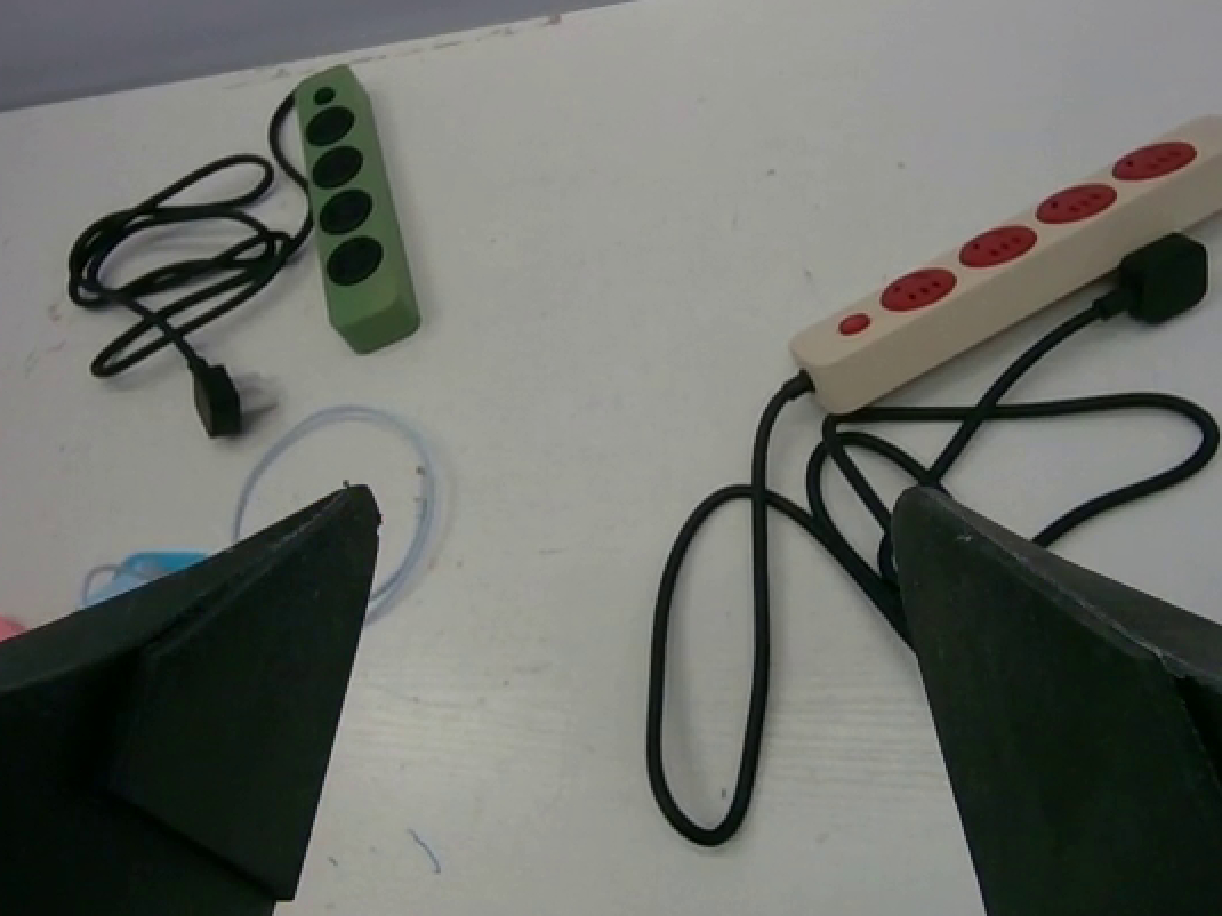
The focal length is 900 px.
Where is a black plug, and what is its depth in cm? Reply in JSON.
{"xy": [1163, 275], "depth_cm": 41.6}
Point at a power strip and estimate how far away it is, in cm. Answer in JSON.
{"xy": [1017, 268], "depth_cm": 41.5}
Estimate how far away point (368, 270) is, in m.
0.538
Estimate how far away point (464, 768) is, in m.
0.407
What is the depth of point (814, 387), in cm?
43.4
